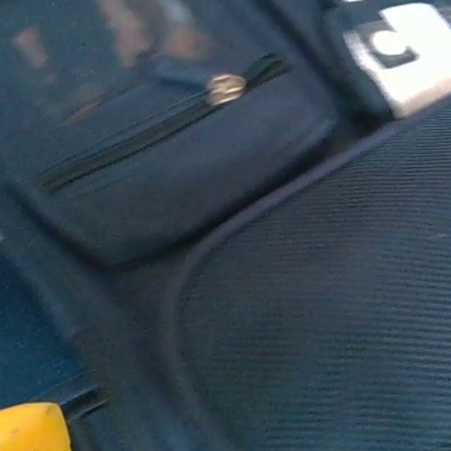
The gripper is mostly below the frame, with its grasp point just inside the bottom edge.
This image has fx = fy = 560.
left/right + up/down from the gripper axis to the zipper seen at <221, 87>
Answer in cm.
It's 3.5 cm left and 2.4 cm up in the gripper's frame.
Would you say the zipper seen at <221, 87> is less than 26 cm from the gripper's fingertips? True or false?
True
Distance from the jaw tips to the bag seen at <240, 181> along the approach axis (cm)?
I'd say 12.5 cm.
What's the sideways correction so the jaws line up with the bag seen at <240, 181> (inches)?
Just about 1.0 in left.
